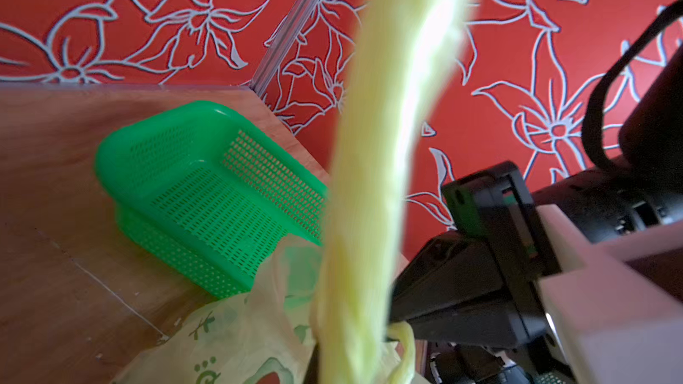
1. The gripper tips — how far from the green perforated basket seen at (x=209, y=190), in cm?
43
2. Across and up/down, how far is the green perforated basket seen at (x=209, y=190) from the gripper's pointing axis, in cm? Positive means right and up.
-21, -12
